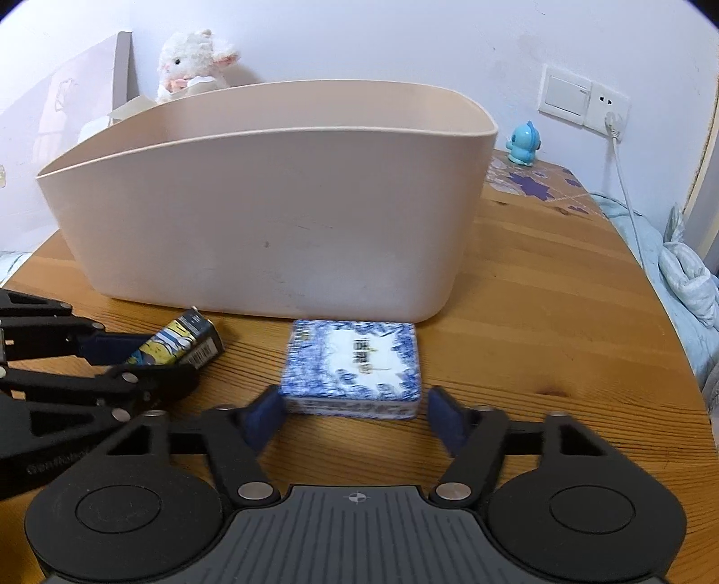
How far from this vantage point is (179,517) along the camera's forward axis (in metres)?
0.045

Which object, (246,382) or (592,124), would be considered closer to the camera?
(246,382)

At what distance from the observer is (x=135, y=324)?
0.198 m

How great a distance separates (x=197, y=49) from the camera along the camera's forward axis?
355mm

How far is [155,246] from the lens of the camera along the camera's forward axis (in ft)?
0.470

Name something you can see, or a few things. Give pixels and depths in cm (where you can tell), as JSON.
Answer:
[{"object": "blue-and-white tissue pack", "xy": [355, 360], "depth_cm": 15.7}, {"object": "blue figurine", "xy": [524, 144], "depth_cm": 40.6}, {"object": "plush lamb", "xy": [193, 63], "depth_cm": 36.7}, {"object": "cord", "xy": [610, 118]}, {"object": "bin", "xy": [270, 216], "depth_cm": 12.6}]

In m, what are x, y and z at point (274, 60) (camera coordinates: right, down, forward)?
(-0.139, -0.437, 0.439)

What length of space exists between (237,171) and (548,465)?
13.2 centimetres

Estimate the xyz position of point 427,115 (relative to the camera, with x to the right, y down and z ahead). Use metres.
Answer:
(0.061, -0.172, 0.246)

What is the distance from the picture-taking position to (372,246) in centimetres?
13.6

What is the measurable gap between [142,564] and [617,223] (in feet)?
2.160

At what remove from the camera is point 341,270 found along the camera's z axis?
0.147m

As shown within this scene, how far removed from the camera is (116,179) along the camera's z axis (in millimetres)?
112

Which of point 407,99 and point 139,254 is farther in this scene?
point 407,99

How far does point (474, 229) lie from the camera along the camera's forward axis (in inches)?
11.15

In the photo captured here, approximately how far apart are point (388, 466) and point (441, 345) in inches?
3.12

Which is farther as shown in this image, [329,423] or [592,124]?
[592,124]

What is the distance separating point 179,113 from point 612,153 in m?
0.656
